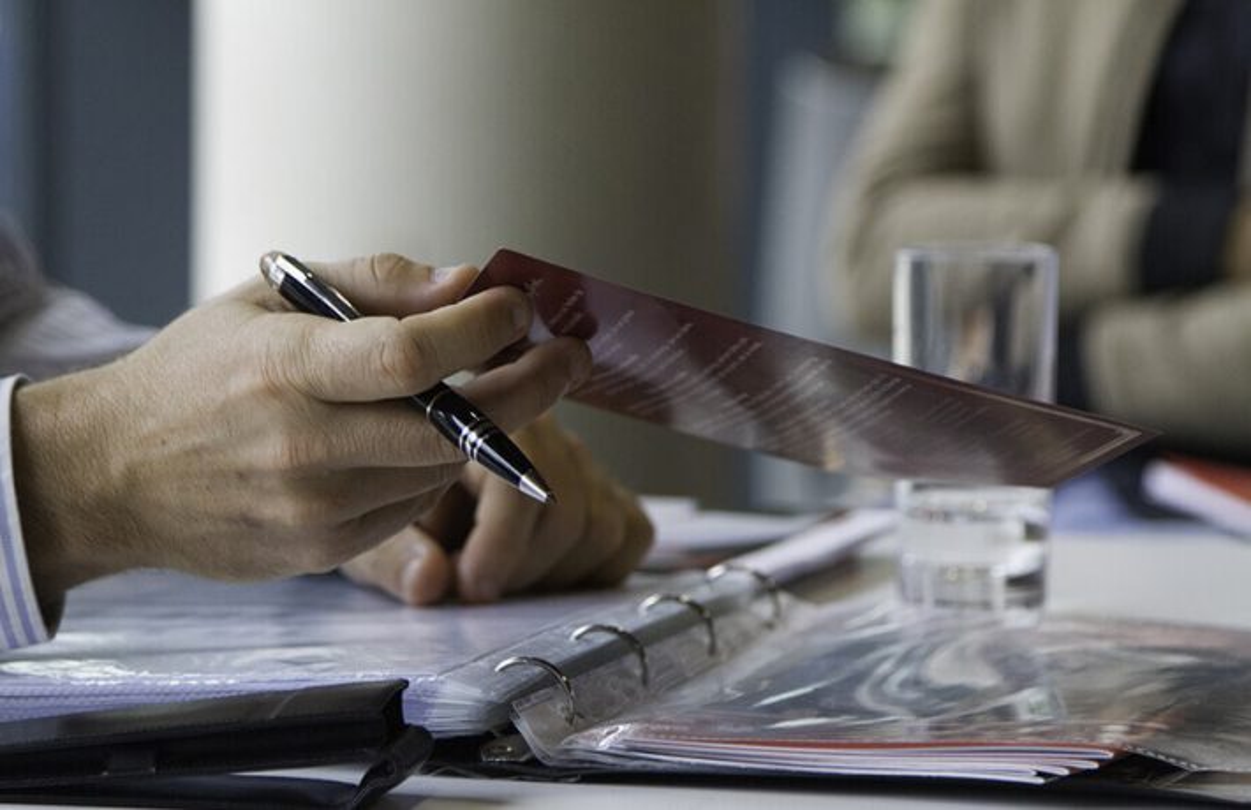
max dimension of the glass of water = 15.6 cm
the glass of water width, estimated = 6.9 cm
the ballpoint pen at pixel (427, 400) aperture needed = 1.1 cm
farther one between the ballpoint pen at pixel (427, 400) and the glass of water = The glass of water
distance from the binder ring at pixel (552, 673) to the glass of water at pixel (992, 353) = 37.0 cm
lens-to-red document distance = 95.2 cm
